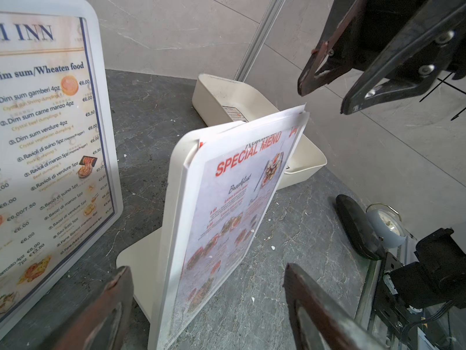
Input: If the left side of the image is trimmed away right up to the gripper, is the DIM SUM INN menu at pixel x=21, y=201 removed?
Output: Yes
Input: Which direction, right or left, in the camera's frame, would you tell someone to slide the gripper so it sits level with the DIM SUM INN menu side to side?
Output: Left
